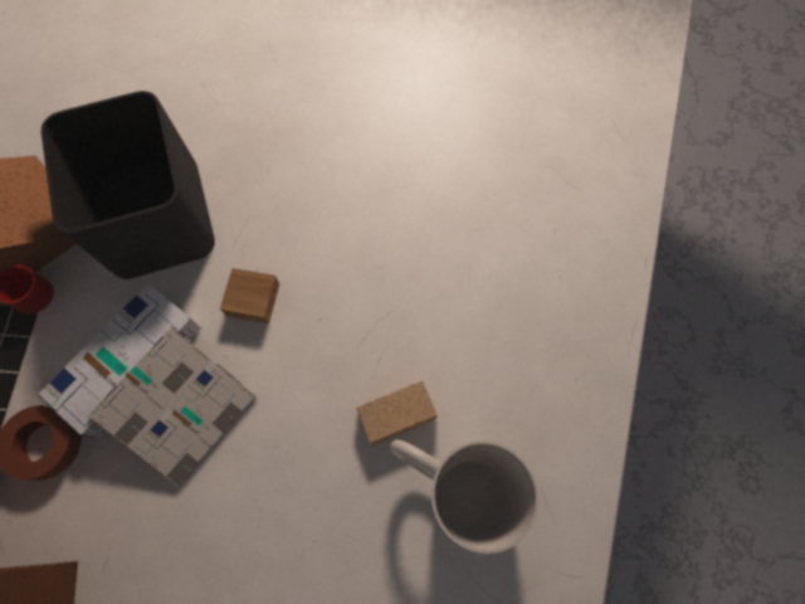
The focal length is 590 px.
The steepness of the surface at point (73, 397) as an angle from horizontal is 0 degrees.
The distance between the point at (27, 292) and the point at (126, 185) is 13 centimeters.
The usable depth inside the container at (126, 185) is 9 centimeters.
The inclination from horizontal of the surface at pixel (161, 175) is 0 degrees.
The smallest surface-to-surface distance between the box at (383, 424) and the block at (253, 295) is 11 centimeters.
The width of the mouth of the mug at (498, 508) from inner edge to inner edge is 7 centimeters.
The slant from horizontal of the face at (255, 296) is 0 degrees.
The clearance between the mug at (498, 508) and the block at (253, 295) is 16 centimeters.
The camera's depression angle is 70 degrees.
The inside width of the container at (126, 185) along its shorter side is 9 centimeters.
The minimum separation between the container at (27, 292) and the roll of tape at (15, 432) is 9 centimeters.
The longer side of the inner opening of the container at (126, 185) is 11 centimeters.
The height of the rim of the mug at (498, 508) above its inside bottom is 8 centimeters.
